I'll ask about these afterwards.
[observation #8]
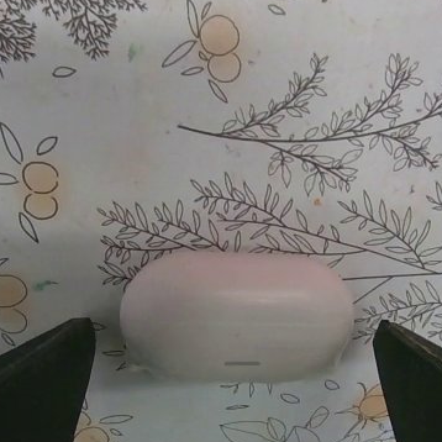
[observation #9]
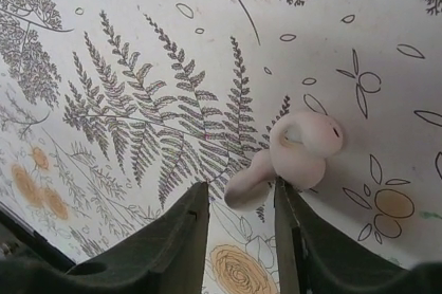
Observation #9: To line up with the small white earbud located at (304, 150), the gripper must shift right.
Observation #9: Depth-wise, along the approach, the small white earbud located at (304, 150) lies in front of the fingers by 0.005 m.
